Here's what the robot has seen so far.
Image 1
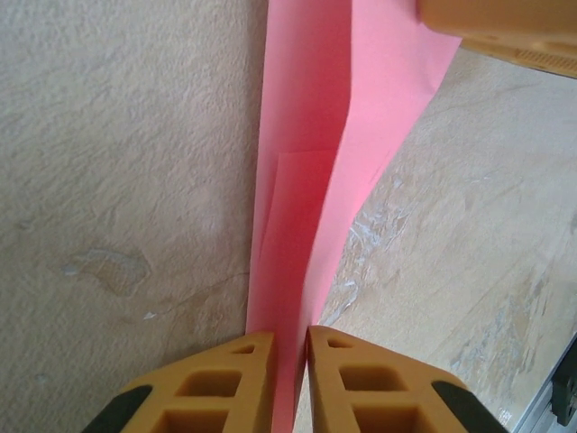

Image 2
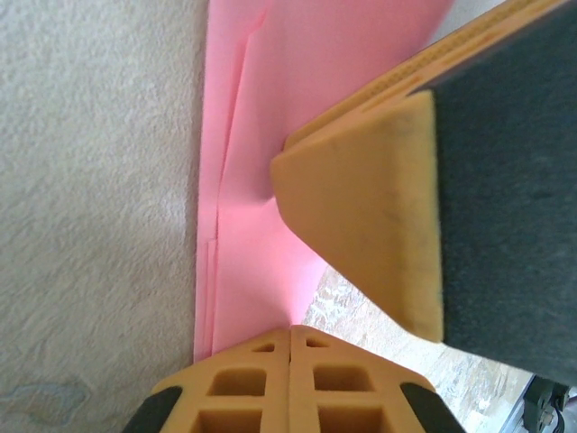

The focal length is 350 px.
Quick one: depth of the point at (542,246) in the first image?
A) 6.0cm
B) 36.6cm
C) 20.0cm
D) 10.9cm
C)
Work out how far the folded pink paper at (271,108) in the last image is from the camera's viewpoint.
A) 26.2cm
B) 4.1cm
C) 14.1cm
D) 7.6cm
D)
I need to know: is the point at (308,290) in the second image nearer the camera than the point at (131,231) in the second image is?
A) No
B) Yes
A)
